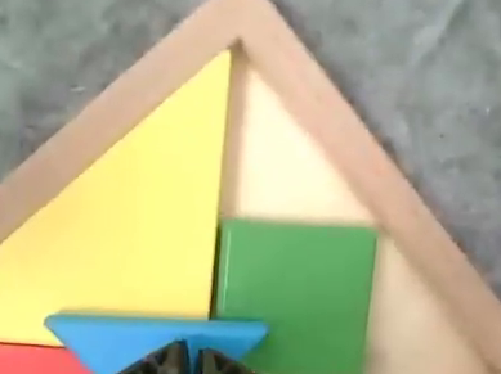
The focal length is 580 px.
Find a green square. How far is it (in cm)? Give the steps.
Location: (296, 296)
Opposite edges: (215, 294), (368, 305)
Span in pixels = √((368 − 215)² + (305 − 294)²) = 153 px
Physical span ≈ 3.6 cm
Distance from the camera = focal length × physical span ÷ span in pixels = 580 × 3.6 ÷ 153 = 13.6 cm
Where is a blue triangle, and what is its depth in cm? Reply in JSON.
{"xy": [121, 338], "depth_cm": 13.6}
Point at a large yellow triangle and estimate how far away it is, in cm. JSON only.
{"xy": [110, 237], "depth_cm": 13.8}
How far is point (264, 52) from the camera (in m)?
0.133
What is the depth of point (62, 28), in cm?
13.8
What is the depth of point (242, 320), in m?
0.137
